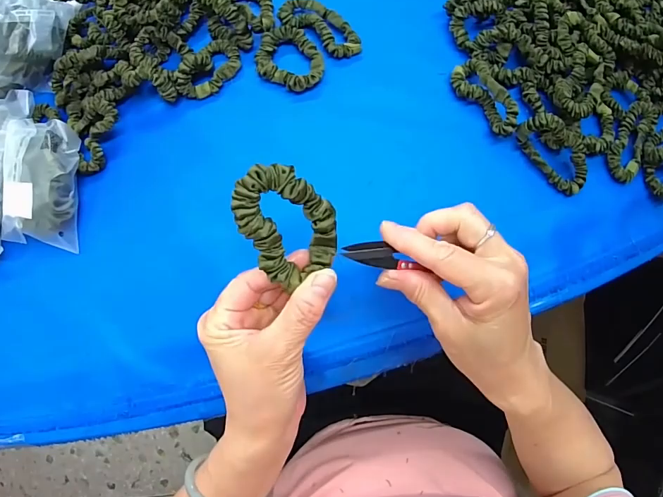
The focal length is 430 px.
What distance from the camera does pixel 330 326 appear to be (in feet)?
1.175

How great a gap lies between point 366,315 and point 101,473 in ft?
3.812

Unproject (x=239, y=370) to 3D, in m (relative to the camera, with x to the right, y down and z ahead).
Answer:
(-0.053, 0.072, 0.244)

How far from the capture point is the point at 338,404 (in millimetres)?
511

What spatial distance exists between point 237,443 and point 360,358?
0.133m

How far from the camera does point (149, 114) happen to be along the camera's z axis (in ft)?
1.250

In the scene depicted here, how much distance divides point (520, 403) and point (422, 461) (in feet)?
0.466

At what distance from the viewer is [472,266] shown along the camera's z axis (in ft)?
0.763

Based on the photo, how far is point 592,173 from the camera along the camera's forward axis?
1.191 ft

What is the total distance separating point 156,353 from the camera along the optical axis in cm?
34.4

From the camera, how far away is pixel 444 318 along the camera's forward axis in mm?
249

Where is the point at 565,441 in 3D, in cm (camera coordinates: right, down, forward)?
(19.4, 14.5, 28.2)

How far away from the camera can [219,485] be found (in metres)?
0.259

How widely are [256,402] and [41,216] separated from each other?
0.268 meters

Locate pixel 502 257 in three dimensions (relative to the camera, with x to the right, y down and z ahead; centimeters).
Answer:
(9.9, 0.5, 23.7)

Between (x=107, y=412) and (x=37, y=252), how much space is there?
173 millimetres

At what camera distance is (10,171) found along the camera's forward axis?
12.82 inches
